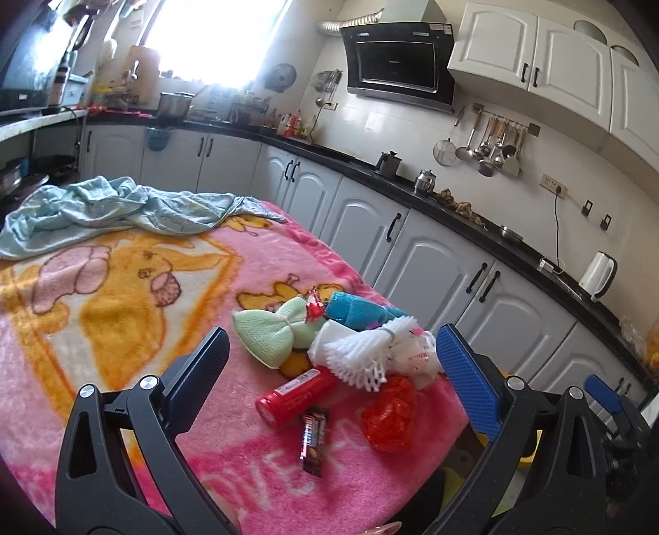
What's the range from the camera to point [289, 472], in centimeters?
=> The depth is 16.5 cm.
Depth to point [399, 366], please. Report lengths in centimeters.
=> Roughly 26.7 cm.
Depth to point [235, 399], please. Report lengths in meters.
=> Somewhere near 0.216 m.
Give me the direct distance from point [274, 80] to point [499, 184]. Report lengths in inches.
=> It comes to 79.0 in.
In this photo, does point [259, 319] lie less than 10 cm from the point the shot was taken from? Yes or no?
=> No.
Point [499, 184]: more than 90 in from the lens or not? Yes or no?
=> No.
